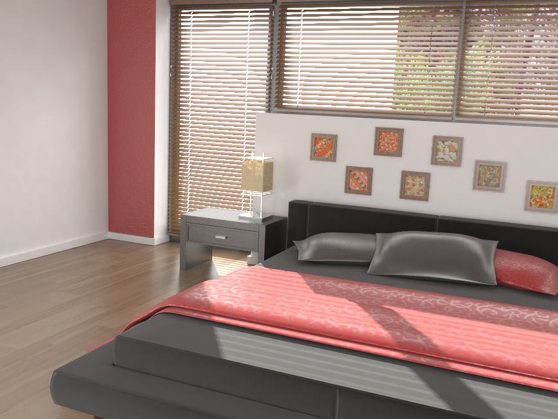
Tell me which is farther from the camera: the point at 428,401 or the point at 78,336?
the point at 78,336

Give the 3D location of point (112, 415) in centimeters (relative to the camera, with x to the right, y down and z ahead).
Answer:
(-61, 76, 211)

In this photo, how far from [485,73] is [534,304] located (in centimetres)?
183

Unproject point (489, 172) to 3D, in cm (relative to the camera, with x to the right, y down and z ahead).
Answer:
(141, -25, 377)

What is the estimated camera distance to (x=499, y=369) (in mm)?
2014

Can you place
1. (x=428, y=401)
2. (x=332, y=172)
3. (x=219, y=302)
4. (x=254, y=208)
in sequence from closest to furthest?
(x=428, y=401)
(x=219, y=302)
(x=332, y=172)
(x=254, y=208)

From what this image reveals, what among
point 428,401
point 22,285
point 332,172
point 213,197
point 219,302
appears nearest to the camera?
point 428,401

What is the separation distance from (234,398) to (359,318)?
657 mm

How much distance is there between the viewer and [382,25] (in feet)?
13.8

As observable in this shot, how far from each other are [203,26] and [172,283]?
2.20 meters

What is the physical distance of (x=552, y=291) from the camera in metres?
2.97

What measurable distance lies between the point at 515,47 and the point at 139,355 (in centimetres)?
320

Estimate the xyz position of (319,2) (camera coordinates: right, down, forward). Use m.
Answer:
(0.32, -1.59, 4.40)

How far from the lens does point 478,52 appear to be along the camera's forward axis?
4018 millimetres

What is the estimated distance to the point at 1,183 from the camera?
416cm

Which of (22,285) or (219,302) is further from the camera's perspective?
(22,285)

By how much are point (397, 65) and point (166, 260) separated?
2.35 m

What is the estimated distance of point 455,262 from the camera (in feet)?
10.4

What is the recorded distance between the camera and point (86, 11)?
473 centimetres

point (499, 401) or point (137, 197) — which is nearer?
point (499, 401)

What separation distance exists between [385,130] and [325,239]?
0.98m

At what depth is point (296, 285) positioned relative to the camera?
2.92 metres

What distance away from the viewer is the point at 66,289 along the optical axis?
3774 mm
